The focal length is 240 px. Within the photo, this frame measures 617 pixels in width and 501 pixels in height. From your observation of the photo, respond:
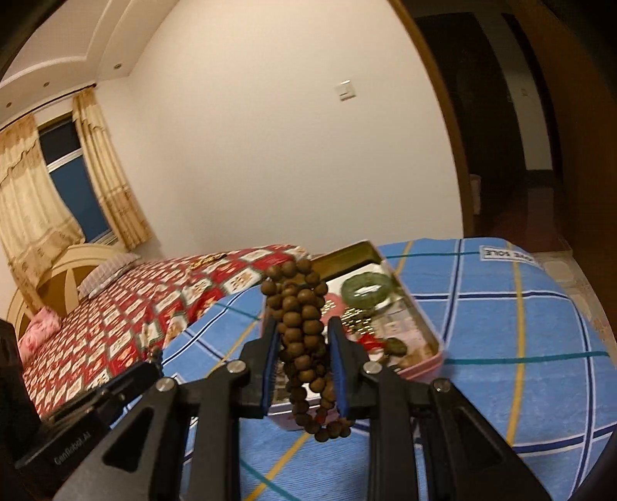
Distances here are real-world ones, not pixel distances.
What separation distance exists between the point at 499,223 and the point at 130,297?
2314mm

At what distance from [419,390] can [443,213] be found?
127.3 centimetres

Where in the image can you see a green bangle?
(364, 288)

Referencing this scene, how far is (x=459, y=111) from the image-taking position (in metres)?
1.65

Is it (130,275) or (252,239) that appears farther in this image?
(252,239)

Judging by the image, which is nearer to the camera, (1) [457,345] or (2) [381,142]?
(1) [457,345]

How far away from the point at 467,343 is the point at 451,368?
1.13 inches

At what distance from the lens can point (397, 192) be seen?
1.14 meters

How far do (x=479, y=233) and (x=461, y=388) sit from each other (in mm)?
1665

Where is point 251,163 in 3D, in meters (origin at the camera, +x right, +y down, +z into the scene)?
(-0.339, -0.673, 1.475)

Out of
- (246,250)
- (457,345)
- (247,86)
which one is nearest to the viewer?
(457,345)

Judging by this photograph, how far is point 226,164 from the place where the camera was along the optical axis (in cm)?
157.0

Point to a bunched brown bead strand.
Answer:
[302,327]

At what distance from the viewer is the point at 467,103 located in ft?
5.05

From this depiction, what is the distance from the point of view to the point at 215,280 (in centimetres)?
52.3

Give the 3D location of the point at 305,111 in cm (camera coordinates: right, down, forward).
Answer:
(2.3, -84.3, 111.4)

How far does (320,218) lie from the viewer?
147.0 centimetres

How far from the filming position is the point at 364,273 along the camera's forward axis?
0.29 metres

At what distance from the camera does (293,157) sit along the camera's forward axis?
51.68 inches
